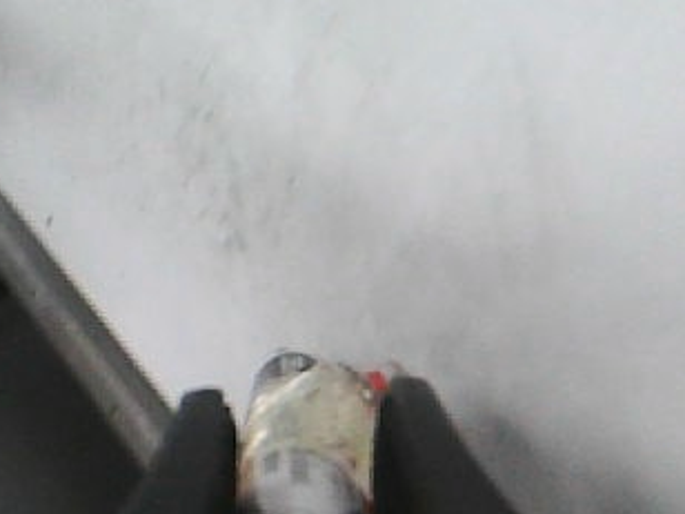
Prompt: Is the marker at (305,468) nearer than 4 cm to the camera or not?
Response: no

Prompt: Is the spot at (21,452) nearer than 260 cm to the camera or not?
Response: yes

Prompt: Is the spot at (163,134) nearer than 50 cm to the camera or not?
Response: yes

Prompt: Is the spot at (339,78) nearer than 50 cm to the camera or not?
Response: yes

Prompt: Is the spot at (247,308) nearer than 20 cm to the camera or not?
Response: no

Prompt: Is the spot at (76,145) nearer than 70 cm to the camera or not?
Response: yes

